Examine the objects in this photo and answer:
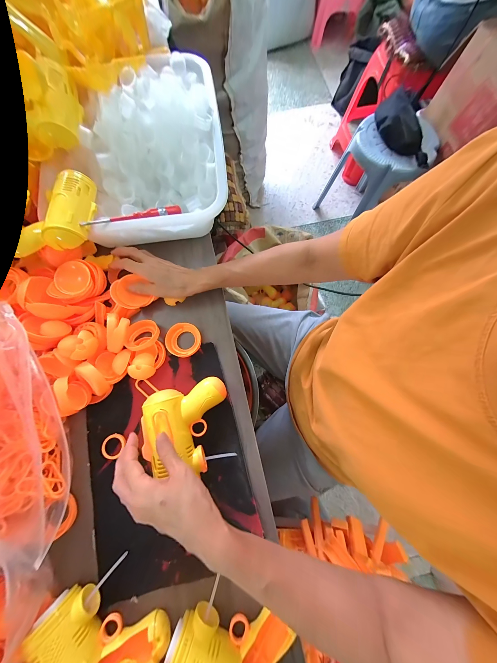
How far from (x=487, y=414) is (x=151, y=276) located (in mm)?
397

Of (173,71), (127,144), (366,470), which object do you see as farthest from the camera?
(173,71)

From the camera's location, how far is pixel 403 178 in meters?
0.875

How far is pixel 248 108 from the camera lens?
918mm

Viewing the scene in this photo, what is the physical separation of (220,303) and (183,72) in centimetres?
45.6

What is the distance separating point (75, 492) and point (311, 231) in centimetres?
147.0

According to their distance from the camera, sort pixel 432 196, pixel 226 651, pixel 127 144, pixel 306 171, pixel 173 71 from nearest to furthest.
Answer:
pixel 432 196 → pixel 226 651 → pixel 127 144 → pixel 173 71 → pixel 306 171

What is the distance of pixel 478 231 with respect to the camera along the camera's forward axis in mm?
146

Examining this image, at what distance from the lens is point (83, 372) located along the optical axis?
1.010 feet

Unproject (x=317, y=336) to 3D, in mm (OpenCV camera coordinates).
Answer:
(140, 11, 432)

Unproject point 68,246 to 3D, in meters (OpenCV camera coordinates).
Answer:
(-0.261, -0.123, 0.309)

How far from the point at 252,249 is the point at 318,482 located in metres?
0.689

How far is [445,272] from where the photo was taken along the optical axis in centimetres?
16.4

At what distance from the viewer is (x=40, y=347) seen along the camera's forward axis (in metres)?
0.319

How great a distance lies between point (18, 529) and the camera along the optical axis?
27.6 centimetres

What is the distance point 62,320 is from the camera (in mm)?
338

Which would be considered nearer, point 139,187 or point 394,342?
point 394,342

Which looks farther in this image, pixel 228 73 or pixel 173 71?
pixel 228 73

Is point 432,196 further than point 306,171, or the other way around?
point 306,171

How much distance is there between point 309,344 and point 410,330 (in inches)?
9.91

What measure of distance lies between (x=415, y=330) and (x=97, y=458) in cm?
44.6

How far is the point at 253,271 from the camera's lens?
0.350 m

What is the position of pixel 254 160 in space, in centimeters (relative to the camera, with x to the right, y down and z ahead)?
(3.5, -93.7, 117.0)
